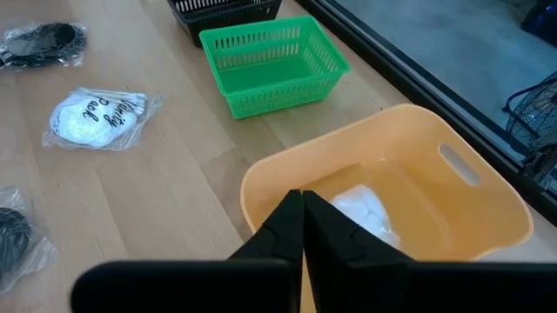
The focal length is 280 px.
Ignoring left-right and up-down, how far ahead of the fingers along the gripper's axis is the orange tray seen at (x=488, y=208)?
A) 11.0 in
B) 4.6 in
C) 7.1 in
B
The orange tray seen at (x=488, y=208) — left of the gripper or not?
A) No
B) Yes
A
